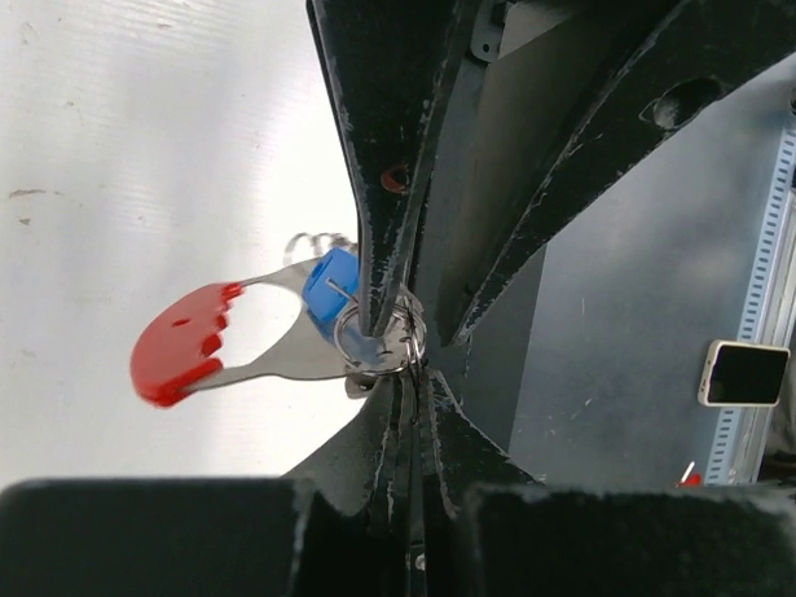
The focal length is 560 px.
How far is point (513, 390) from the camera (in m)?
0.53
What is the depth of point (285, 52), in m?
0.37
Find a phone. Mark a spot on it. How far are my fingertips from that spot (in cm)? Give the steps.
Where the fingertips would meet: at (416, 381), depth ≈ 14.9 cm
Phone: at (744, 365), depth ≈ 69.3 cm
Forward = object depth − fingertip depth = 69.3 − 14.9 = 54.4 cm
Right of the fingertips ≈ 40.2 cm
Down from the fingertips ≈ 4.9 cm
Total distance = √(forward² + right² + down²) = √(54.4² + 40.2² + 4.9²) = 67.8 cm
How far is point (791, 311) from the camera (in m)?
0.74
